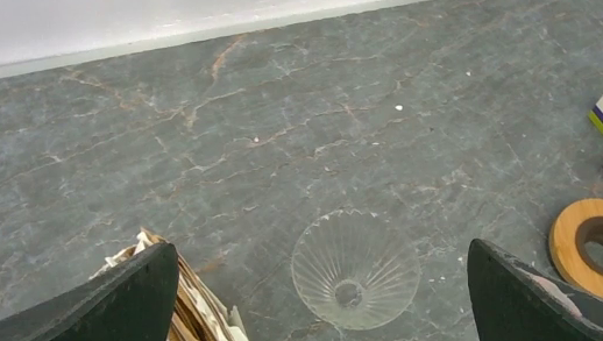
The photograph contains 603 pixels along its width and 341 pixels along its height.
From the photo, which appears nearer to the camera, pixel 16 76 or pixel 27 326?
pixel 27 326

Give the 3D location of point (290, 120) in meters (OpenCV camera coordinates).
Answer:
(-0.011, -0.052, 0.538)

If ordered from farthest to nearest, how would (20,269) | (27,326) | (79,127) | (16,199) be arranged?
(79,127) → (16,199) → (20,269) → (27,326)

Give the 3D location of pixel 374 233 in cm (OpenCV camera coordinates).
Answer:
(6.1, 5.2, 41.5)

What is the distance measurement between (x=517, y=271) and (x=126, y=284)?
0.087m

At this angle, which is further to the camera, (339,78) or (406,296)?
(339,78)

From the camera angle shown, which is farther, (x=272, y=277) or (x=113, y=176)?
(x=113, y=176)

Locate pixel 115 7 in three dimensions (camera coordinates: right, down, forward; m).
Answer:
(-0.202, -0.178, 0.567)

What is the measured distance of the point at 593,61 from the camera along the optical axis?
1.909 ft

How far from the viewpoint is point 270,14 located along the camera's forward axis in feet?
2.010

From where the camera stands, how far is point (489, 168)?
508mm

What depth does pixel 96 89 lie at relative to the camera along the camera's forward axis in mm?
560

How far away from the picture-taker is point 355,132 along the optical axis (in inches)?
20.89

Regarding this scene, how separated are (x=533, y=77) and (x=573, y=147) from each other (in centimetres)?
9.8

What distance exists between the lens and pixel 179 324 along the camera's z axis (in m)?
0.280

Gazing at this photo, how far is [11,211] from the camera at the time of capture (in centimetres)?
48.5

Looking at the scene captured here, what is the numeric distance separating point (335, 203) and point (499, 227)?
0.160 m

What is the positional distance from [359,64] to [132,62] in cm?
25.6

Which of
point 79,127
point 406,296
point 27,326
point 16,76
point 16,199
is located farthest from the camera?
point 16,76

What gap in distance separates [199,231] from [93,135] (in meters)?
0.160

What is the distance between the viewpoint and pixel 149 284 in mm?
126

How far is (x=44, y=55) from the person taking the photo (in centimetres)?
58.4

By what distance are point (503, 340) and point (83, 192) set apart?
1.508 ft
